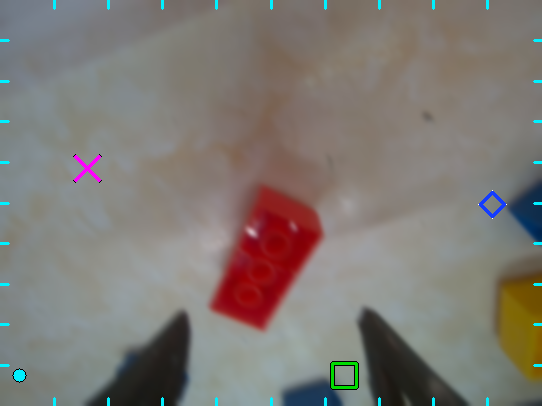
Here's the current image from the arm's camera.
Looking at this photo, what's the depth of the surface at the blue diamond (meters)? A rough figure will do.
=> 0.11
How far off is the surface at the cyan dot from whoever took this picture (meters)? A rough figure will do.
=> 0.19
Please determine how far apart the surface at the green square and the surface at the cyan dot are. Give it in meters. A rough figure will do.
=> 0.26
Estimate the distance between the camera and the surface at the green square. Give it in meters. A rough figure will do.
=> 0.17
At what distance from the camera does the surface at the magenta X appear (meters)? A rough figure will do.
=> 0.12
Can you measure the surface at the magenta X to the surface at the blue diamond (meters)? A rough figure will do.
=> 0.21
